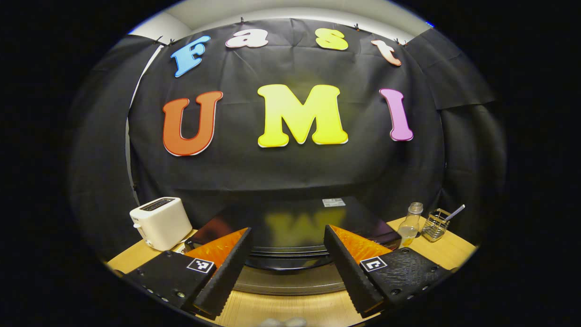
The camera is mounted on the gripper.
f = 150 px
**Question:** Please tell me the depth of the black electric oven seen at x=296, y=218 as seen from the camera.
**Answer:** Close to 249 mm.

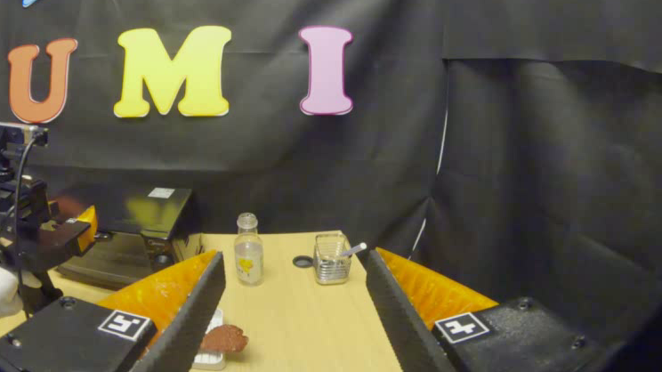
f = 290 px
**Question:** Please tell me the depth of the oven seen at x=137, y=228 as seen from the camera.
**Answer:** Close to 415 mm.

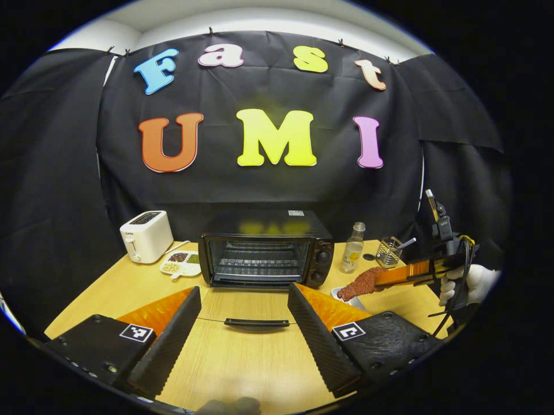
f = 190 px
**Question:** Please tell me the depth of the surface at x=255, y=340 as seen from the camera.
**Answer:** Close to 293 mm.

